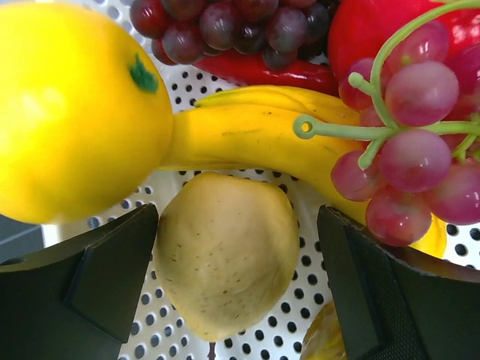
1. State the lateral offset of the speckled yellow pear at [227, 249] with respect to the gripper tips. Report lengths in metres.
left: 0.003
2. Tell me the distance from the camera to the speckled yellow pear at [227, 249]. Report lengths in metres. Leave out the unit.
0.123
